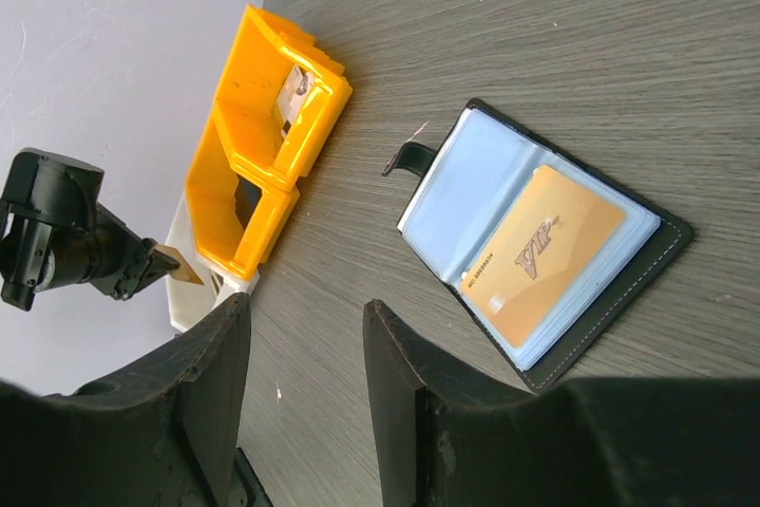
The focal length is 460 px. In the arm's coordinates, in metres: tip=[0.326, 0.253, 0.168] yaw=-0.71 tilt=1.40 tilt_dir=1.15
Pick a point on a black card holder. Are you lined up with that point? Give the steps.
Black card holder: at (671, 238)
Where the gripper would land if lowered vertically: (561, 345)
Error right in the image ≈ 0.055 m
Error up in the image ≈ 0.037 m
Image right, in the arm's axes = (cos(yaw), sin(yaw)) = (cos(-0.71), sin(-0.71)) = (0.758, -0.652)
Image up, in the arm's axes = (-sin(yaw), cos(yaw)) = (0.652, 0.758)
Move = error right × image right + error up × image up = 0.055 × (0.758, -0.652) + 0.037 × (0.652, 0.758) = (0.066, -0.008) m
Goal = tip + move = (0.326, 0.253) + (0.066, -0.008) = (0.392, 0.245) m
Length of the move = √(0.066² + (-0.008)²) = 0.066 m
Lined up (within 0.02 m)? 0.066 ≥ 0.02, so no
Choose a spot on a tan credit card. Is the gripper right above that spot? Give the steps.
Tan credit card: at (563, 221)
Where the gripper would land if lowered vertically: (561, 345)
Error right in the image ≈ 0.015 m
Error up in the image ≈ 0.059 m
Image right, in the arm's axes = (cos(yaw), sin(yaw)) = (cos(-0.71), sin(-0.71)) = (0.758, -0.652)
Image up, in the arm's axes = (-sin(yaw), cos(yaw)) = (0.652, 0.758)
Move = error right × image right + error up × image up = 0.015 × (0.758, -0.652) + 0.059 × (0.652, 0.758) = (0.050, 0.035) m
Goal = tip + move = (0.326, 0.253) + (0.050, 0.035) = (0.376, 0.288) m
Length of the move = √(0.050² + 0.035²) = 0.061 m
Lined up (within 0.02 m)? 0.061 ≥ 0.02, so no
